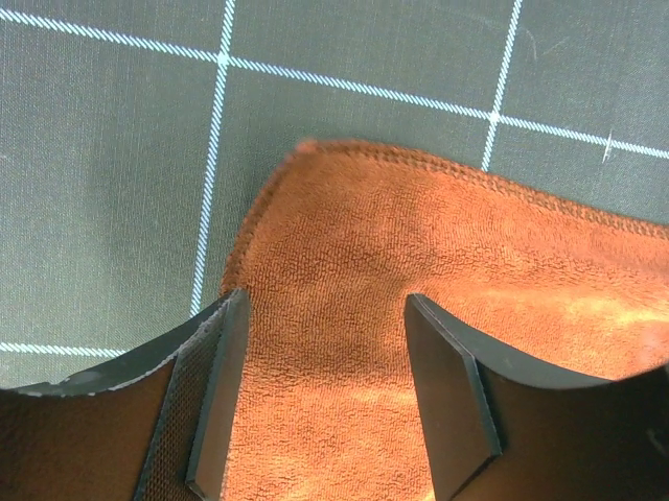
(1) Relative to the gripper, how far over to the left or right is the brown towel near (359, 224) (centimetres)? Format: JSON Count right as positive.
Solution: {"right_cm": 1.2}
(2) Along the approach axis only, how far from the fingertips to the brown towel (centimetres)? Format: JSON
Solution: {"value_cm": 2.6}
